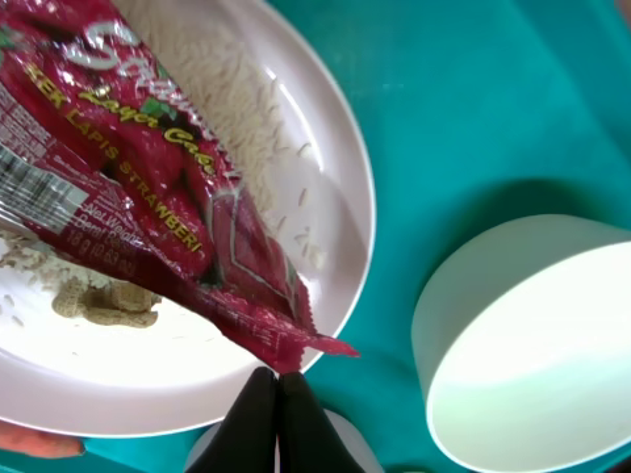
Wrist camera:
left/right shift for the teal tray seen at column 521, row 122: 9.2 centimeters right
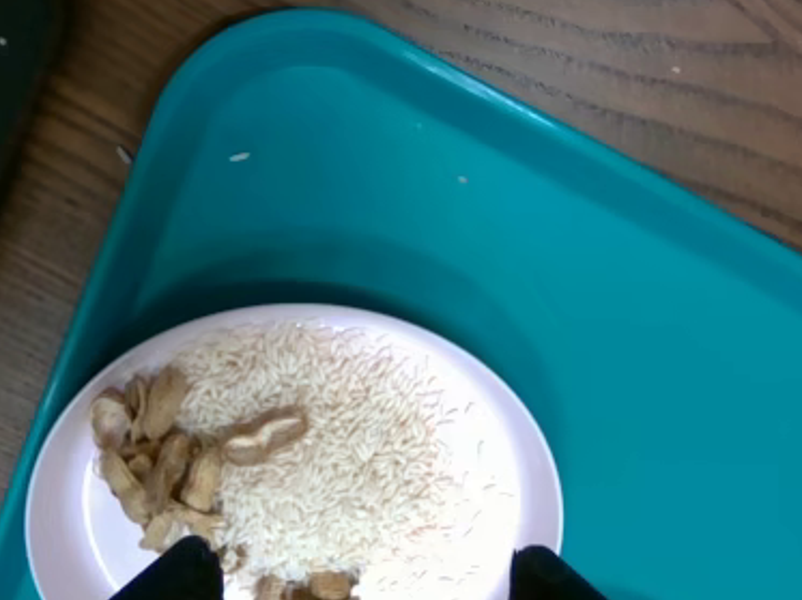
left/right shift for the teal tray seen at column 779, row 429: 15.7 centimeters right
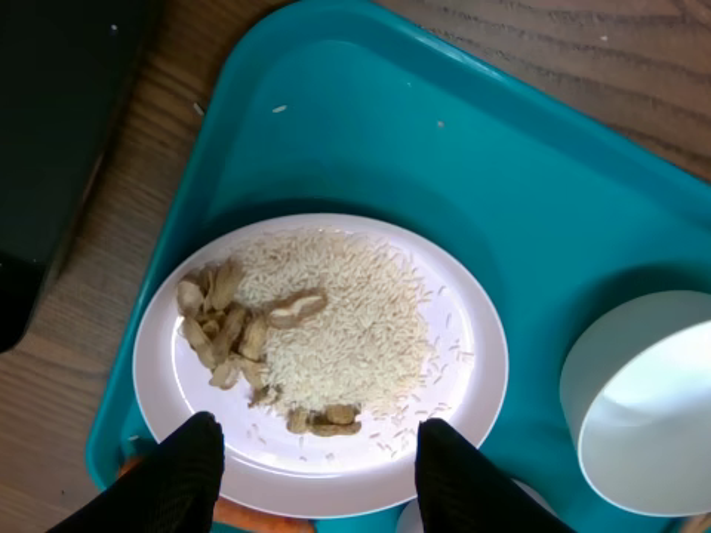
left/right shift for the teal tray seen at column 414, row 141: 4.1 centimeters right
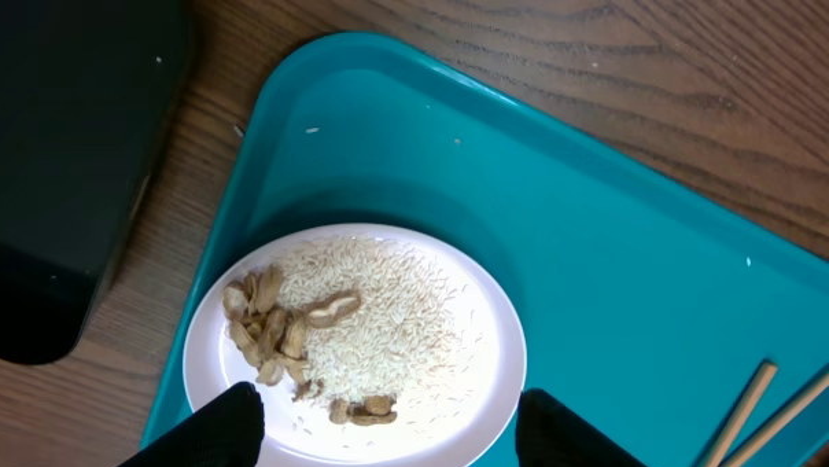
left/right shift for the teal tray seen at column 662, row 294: 15.8 centimeters right
